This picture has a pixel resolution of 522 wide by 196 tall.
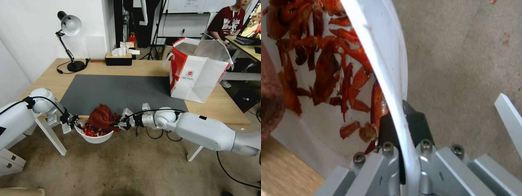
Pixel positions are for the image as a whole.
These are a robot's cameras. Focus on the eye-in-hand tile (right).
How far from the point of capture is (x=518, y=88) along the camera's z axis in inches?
26.70

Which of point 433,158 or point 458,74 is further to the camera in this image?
point 458,74

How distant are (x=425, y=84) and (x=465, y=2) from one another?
1.087 ft

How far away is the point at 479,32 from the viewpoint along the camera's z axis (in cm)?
66.3

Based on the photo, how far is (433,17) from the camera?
702mm

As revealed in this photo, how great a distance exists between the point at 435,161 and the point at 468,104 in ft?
2.510

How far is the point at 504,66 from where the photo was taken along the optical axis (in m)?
0.669

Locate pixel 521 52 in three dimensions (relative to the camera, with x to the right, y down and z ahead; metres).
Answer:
(0.552, -0.145, 0.640)

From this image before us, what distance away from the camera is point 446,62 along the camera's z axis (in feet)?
2.418

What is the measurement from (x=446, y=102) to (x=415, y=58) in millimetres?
238

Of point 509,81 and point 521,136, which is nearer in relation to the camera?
point 521,136

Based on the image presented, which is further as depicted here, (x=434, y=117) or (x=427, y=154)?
(x=434, y=117)

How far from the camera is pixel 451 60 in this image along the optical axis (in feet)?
2.394

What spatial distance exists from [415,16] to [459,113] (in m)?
0.439

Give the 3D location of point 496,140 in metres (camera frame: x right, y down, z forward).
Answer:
(0.535, 0.162, 0.761)

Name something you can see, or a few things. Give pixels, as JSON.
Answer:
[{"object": "shrimp", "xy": [327, 68]}]

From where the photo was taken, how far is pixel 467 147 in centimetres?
82.4

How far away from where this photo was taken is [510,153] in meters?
0.760
